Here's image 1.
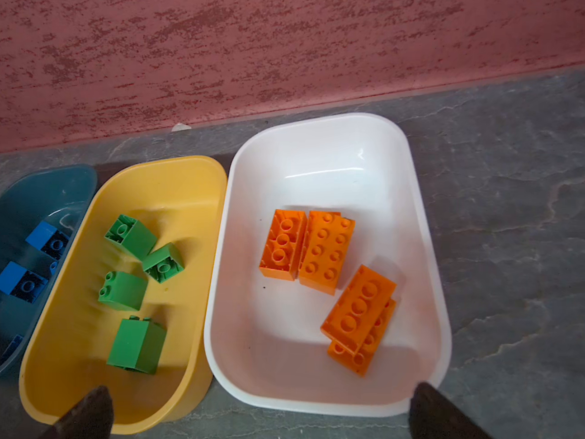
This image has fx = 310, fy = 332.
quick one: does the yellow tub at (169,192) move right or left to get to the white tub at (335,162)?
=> right
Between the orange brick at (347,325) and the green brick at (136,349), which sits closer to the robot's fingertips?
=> the orange brick
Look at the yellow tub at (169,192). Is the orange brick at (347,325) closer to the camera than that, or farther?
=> closer
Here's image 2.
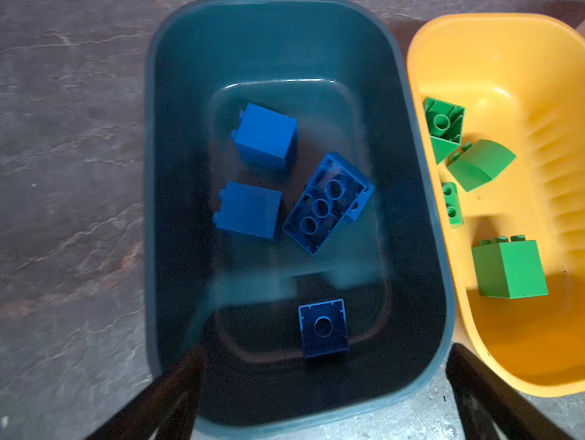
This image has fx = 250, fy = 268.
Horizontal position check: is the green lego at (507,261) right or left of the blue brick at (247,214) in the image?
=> right
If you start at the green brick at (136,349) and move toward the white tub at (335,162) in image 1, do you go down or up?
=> up
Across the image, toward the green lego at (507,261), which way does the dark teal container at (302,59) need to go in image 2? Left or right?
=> right
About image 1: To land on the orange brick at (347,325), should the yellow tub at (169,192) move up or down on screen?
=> down
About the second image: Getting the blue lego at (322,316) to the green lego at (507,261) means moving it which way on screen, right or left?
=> right
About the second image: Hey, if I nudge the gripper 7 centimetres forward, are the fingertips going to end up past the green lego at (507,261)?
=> no
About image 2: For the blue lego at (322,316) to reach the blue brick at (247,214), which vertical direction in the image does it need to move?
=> up
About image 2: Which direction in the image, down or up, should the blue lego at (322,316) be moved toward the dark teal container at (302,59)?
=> up
